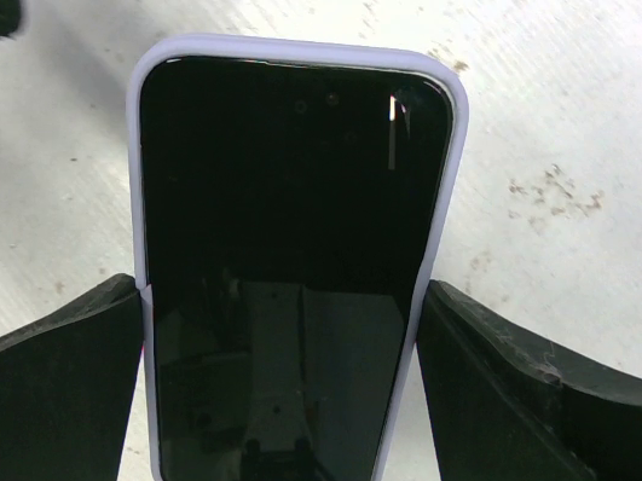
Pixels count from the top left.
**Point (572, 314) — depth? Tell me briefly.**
Point (572, 314) sits 9 in from the camera.

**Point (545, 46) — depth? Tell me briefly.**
Point (545, 46) sits 9 in from the camera.

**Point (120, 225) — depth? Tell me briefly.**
Point (120, 225) sits 9 in from the camera.

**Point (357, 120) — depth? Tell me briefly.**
Point (357, 120) sits 4 in from the camera.

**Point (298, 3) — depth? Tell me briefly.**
Point (298, 3) sits 9 in from the camera.

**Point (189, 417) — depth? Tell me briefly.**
Point (189, 417) sits 6 in from the camera.

